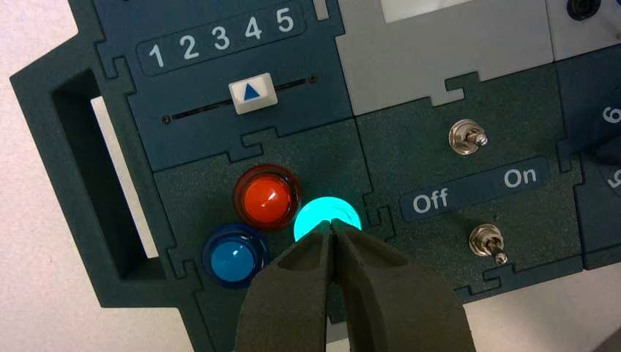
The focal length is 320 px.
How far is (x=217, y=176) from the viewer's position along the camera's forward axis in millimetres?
147

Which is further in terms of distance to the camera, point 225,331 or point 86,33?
point 225,331

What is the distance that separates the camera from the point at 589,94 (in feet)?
0.49

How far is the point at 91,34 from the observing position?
0.445 feet

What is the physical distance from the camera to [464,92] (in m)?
0.15

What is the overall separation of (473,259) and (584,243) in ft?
0.19

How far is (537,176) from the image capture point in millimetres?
156

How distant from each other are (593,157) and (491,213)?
0.06m

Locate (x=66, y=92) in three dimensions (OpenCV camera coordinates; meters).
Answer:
(-0.113, -0.040, 0.146)

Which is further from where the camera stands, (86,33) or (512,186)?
(512,186)

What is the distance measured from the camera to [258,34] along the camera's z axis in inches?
5.48

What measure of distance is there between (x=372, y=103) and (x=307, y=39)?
0.04m

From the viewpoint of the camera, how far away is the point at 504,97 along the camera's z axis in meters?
0.15

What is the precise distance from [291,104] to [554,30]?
5.01 inches

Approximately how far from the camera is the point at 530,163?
15.5cm

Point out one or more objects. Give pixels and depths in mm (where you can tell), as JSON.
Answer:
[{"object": "slider", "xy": [252, 92], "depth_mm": 140}, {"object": "lit green button", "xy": [326, 214]}, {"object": "blue button", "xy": [235, 257], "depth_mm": 142}, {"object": "red button", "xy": [267, 199], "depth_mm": 141}]

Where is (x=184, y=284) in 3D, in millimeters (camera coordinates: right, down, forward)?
(-61, 51, 153)

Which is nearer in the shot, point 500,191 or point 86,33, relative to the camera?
point 86,33
